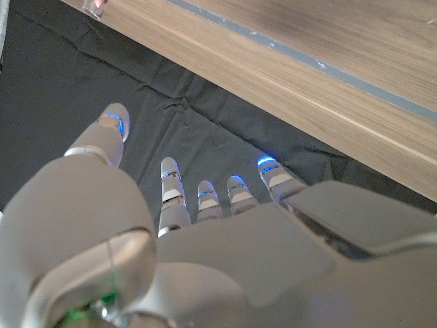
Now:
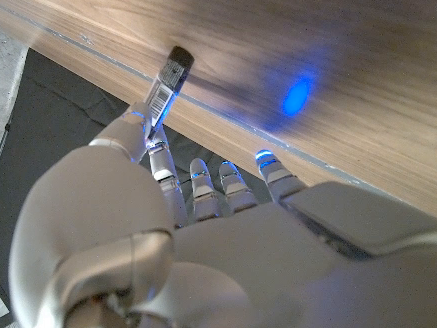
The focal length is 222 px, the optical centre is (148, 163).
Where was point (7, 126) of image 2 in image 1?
out of view
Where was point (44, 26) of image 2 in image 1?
out of view
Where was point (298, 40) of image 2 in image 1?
out of view
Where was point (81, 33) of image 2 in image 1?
out of view
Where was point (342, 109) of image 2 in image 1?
out of view
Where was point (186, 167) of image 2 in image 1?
[169, 92]
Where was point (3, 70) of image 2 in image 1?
out of view
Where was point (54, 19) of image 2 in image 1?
out of view
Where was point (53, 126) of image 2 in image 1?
[44, 61]
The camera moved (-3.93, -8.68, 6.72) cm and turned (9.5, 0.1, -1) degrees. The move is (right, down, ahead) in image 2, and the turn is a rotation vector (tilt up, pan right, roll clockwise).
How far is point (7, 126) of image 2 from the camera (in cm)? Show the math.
Same point in image 1: out of view, so can't triangulate
Depth ~ 89.3 cm
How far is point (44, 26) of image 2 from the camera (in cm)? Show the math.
Same point in image 1: out of view, so can't triangulate
Depth ~ 31.6 cm
